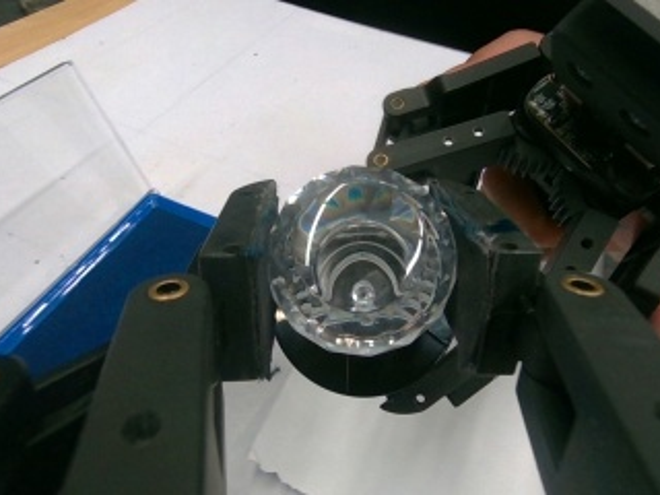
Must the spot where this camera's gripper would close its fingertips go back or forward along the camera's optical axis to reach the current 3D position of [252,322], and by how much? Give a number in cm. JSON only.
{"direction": "back", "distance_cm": 2.4}

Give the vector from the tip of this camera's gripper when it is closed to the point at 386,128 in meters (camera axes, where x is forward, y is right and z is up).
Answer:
(0.052, 0.015, 0.038)

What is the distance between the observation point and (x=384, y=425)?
0.709 ft

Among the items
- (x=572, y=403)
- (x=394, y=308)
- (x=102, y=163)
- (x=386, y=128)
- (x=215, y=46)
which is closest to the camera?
(x=572, y=403)

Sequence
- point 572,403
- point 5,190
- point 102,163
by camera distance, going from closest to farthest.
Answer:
point 572,403
point 5,190
point 102,163

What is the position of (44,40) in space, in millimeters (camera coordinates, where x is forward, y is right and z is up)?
(434, -279, 202)

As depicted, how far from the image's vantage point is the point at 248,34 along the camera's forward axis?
0.463m

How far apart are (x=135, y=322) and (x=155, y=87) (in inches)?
14.37

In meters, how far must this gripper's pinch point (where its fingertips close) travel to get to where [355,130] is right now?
0.278

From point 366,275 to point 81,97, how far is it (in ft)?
0.712

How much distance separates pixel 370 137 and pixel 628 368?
325 millimetres

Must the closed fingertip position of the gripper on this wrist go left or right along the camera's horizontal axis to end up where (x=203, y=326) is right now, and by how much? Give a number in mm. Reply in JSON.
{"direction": "left", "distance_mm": 24}

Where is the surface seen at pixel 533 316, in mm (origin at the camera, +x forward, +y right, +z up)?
(81, 37, -13)

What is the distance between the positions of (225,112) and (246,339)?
32.0cm

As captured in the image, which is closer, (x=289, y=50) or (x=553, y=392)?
(x=553, y=392)

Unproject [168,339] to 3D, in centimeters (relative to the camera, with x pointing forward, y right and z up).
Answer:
(6.6, -2.4, -1.4)

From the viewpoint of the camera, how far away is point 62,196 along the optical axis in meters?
0.246

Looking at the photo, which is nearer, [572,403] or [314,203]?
[572,403]

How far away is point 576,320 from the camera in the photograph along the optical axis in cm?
6.9

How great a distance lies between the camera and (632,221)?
140 millimetres

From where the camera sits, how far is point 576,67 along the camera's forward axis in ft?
0.421

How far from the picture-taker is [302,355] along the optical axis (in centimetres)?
10.8

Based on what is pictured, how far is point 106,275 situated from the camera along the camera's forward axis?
0.237m

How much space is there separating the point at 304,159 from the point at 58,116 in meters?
0.164

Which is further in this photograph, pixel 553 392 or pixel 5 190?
pixel 5 190

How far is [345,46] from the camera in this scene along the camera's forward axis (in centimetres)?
46.7

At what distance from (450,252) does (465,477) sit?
0.520 ft
